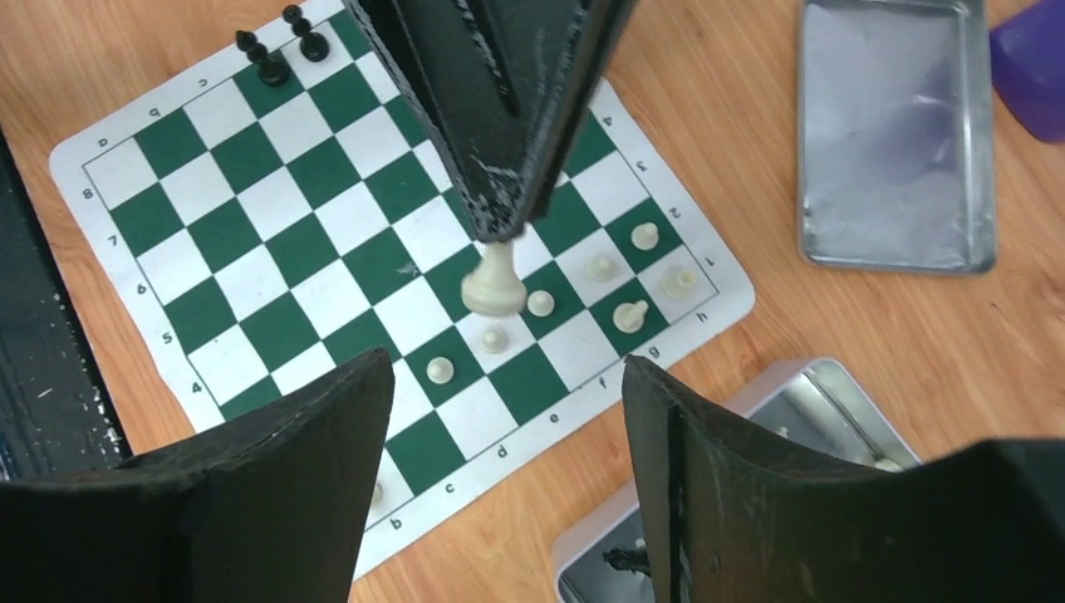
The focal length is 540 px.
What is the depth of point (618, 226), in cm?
34.1
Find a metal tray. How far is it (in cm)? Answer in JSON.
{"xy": [897, 157], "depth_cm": 34.5}
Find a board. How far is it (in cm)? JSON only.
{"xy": [260, 197], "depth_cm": 34.5}
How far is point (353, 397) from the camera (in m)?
0.116
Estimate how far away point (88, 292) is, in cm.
33.8
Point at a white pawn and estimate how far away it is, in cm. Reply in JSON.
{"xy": [494, 288], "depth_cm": 16.8}
